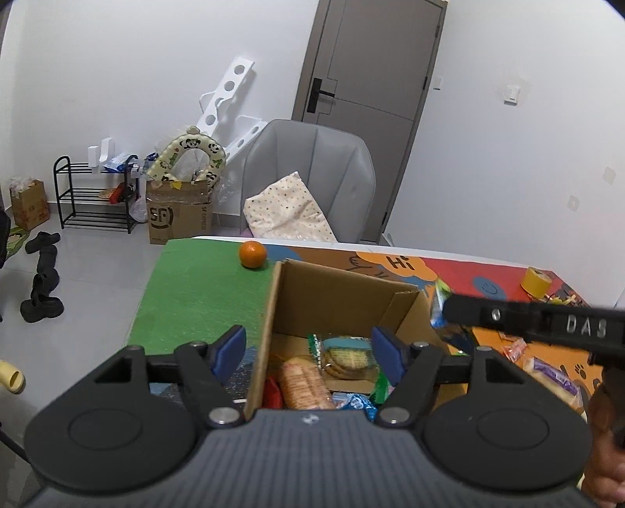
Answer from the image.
Operator: Before the grasp: does the round orange fit within a 3 centimeters grip aperture? Return a boolean.
Robot: False
Operator: What depth would a depth sensor at the camera report for the round orange? [centimetres]
Robot: 43.3 centimeters
Operator: i need the depth for the open cardboard box
[centimetres]
Robot: 29.9 centimeters
